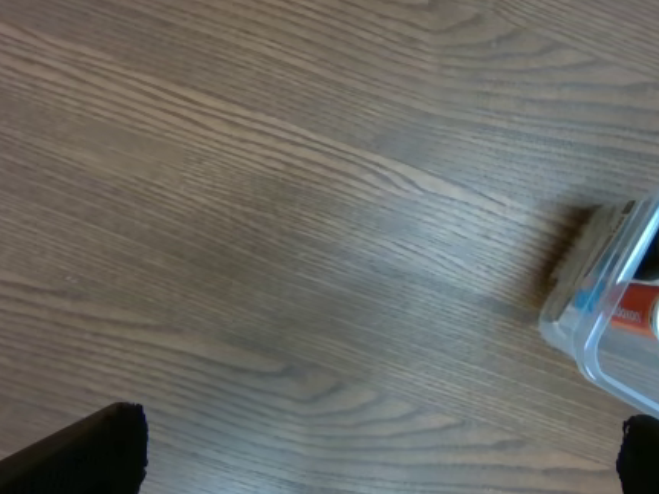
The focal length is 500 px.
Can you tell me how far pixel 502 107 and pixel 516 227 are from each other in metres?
0.09

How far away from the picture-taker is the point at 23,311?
364mm

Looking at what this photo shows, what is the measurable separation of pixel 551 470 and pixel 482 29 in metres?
0.33

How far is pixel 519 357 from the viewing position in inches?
13.69

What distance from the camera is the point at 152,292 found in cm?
36.0

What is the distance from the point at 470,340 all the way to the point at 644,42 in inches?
10.04

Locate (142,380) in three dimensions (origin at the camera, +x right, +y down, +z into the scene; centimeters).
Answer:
(-12.9, 9.3, 36.0)

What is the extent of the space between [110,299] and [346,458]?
7.86 inches

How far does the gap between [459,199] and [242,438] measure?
0.23 metres

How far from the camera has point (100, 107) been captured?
0.36 m

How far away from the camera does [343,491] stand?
35.3cm

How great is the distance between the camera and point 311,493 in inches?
13.94

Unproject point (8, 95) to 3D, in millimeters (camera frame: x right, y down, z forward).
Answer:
(-219, -104, 365)

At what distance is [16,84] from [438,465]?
0.40 metres

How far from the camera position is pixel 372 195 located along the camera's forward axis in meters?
0.35

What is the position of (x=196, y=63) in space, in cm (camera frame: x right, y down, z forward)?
(-9.2, -12.8, 35.9)

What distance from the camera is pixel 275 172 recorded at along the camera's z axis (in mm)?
356

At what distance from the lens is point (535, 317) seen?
348 mm
